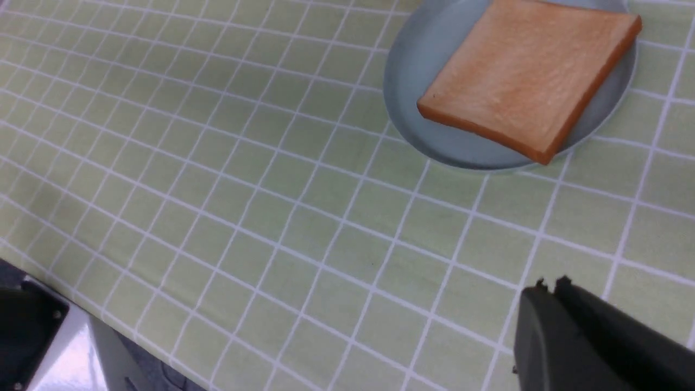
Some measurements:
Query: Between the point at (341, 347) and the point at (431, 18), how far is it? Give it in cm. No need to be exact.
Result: approximately 28 cm
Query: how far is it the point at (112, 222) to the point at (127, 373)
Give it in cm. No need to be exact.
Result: approximately 15 cm
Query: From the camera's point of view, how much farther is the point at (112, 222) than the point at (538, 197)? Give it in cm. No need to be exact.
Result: approximately 16 cm
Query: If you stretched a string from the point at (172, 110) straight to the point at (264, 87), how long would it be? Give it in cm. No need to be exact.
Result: approximately 12 cm
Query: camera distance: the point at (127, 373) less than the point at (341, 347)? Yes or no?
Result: no
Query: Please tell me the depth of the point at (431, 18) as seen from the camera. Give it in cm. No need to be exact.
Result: approximately 43 cm
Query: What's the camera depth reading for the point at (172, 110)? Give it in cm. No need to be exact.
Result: approximately 53 cm
